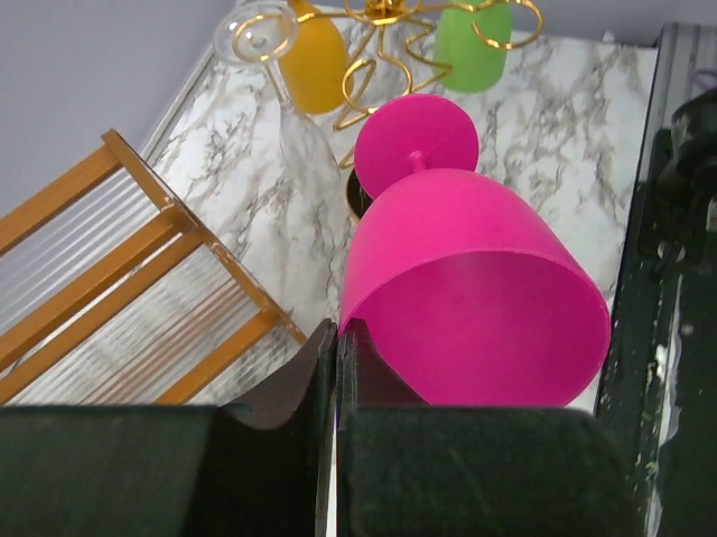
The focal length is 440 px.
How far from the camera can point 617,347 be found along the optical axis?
1.653ft

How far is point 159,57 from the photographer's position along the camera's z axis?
716mm

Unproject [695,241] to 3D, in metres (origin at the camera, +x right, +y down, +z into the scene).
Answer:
(0.408, -0.041, 0.532)

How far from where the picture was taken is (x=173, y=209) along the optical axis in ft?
0.964

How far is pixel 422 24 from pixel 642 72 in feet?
1.473

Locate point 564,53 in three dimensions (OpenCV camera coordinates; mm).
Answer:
(315, -347, 680)

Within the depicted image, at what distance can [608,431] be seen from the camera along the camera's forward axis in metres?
0.472

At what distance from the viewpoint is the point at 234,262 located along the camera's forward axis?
419mm

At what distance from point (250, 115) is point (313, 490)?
73.9 centimetres

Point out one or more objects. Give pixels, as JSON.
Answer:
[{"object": "glass", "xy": [471, 302]}]

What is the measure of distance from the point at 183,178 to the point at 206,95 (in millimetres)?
170

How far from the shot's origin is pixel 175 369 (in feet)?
1.860

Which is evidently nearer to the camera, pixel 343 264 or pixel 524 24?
pixel 343 264

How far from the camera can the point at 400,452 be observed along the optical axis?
3.1cm

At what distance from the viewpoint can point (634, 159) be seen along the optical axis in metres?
0.592

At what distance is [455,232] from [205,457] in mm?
107

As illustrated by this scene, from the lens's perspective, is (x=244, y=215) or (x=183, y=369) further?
(x=244, y=215)

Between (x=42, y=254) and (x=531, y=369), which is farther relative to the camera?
(x=42, y=254)
